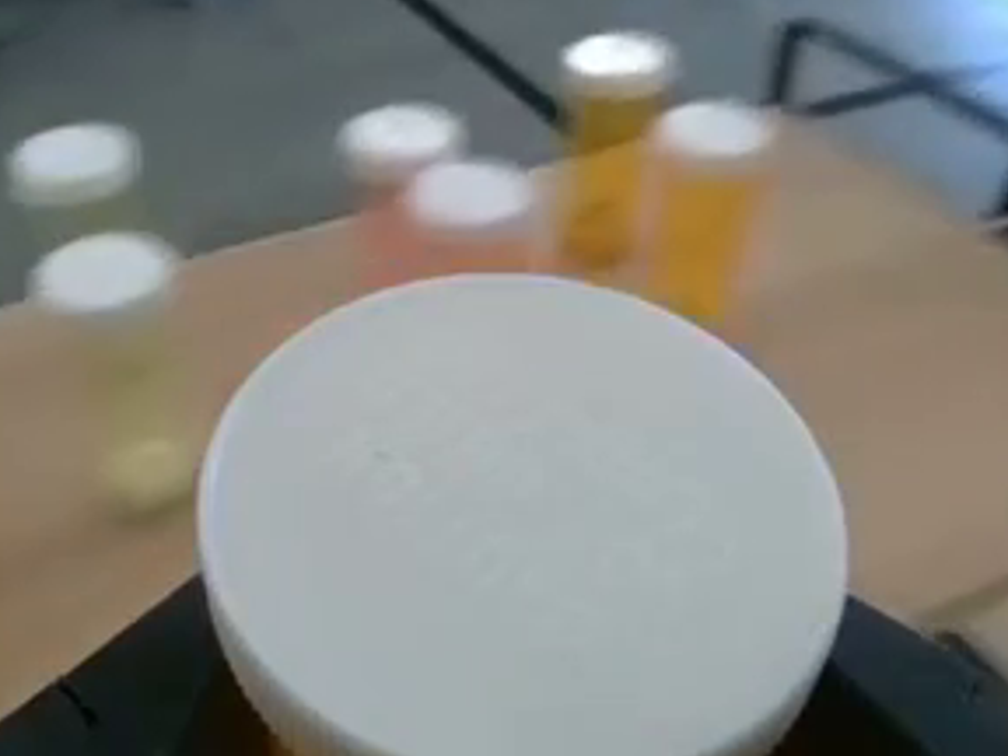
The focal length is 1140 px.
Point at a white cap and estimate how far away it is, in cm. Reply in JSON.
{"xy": [519, 596], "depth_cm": 7.3}
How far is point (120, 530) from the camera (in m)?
0.261
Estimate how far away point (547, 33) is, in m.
2.758
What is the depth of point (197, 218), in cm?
214.5
